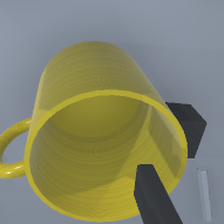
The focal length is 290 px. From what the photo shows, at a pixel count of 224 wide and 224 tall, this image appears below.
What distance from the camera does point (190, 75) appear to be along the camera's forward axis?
0.839 feet

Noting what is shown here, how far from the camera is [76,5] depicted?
214mm

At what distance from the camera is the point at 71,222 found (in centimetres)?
31.8

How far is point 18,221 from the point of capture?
0.31 m
